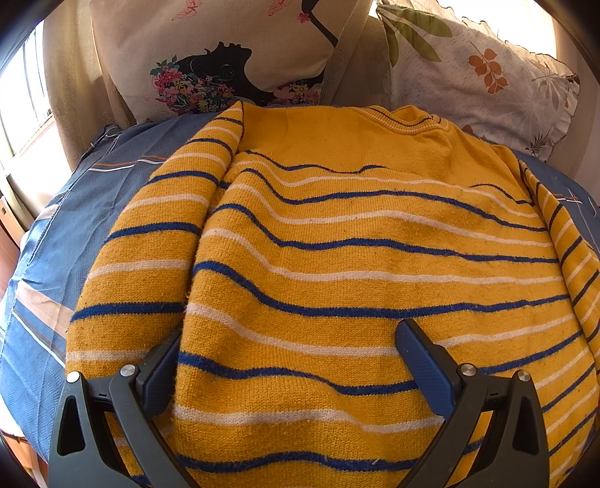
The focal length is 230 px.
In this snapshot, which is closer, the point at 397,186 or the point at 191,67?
the point at 397,186

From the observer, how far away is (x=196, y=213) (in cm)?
11.8

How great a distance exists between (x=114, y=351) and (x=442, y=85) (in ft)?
1.48

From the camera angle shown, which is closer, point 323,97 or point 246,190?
point 246,190

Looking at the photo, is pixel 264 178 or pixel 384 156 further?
pixel 384 156

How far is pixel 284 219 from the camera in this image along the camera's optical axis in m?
0.15

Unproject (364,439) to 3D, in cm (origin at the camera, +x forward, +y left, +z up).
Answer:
(6.1, -2.4, -6.9)

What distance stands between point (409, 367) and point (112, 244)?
0.16 meters

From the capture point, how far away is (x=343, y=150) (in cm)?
19.7

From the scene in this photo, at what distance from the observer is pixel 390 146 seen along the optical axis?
0.637ft

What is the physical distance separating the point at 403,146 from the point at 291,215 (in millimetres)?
139

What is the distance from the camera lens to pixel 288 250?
5.21 inches

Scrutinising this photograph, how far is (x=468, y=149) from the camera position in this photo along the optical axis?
201mm

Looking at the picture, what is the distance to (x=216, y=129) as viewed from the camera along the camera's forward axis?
6.43 inches

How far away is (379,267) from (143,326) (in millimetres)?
122

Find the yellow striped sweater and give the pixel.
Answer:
[338, 262]

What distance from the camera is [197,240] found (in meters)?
0.11

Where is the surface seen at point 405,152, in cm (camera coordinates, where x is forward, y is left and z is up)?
(18.6, -10.2, 9.4)
